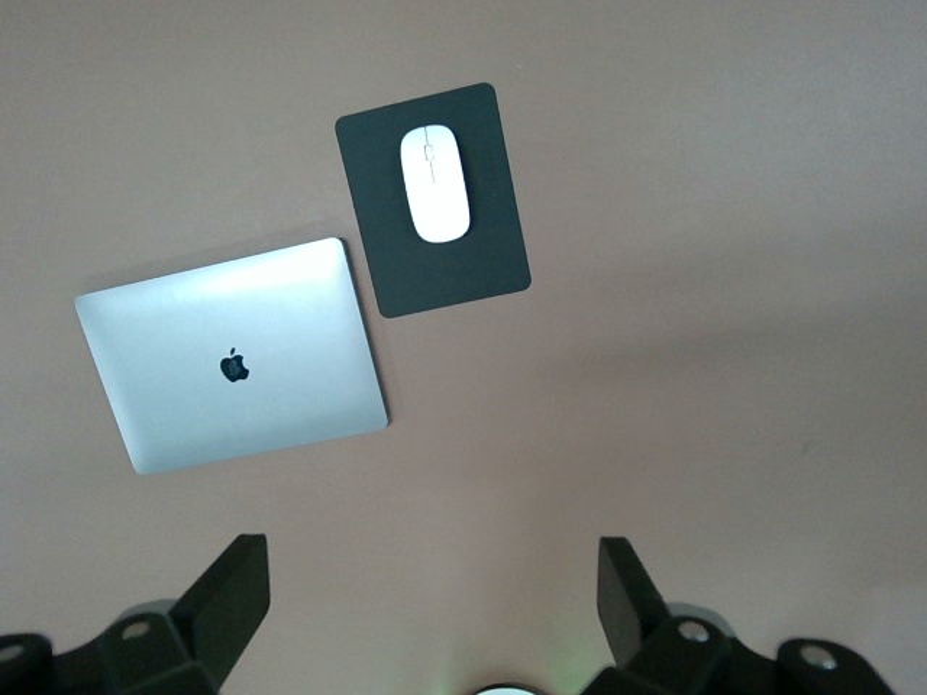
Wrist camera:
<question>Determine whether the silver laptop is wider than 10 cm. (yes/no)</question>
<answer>Yes.</answer>
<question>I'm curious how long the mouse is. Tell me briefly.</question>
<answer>I'd say 11.3 cm.</answer>
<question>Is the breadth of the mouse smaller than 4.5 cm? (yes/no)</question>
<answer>No.</answer>
